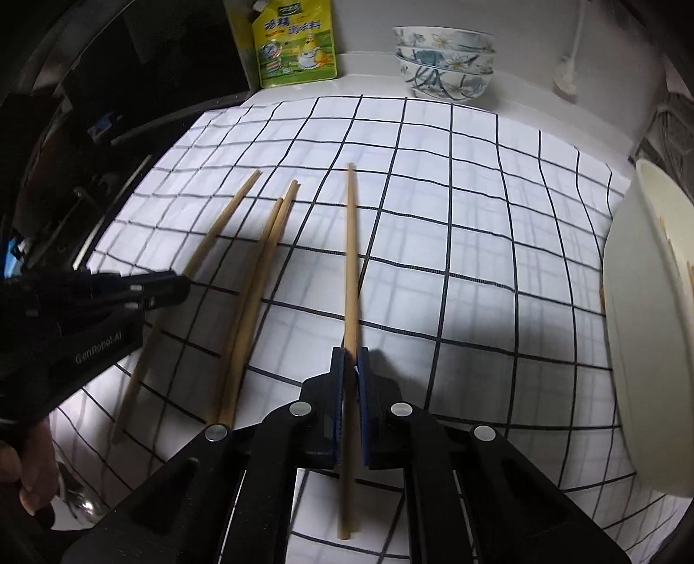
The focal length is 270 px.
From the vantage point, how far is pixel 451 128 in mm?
203

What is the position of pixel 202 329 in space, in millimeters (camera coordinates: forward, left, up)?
(145, 89, -20)

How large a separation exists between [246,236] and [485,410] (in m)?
0.182

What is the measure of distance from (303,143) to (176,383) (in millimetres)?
220

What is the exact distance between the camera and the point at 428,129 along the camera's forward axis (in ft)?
0.674

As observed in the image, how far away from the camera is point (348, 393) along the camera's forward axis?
123 millimetres

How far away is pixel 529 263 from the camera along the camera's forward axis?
5.79 inches

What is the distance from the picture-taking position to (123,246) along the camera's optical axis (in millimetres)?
182

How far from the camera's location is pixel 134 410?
0.401 ft

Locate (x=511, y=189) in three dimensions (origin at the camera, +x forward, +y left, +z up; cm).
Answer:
(17.6, -13.3, 8.7)

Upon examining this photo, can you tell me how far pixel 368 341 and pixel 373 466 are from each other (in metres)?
0.075

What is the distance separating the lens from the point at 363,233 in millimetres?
164

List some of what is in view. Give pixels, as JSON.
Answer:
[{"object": "cream dish", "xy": [642, 346]}, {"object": "spoon", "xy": [80, 505]}]

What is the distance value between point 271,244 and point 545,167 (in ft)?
0.853

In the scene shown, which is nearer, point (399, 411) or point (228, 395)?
point (399, 411)

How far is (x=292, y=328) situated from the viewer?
14.1 cm

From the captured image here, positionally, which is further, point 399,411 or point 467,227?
point 467,227

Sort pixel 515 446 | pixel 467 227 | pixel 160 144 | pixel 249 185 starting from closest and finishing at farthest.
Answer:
pixel 515 446 → pixel 467 227 → pixel 249 185 → pixel 160 144
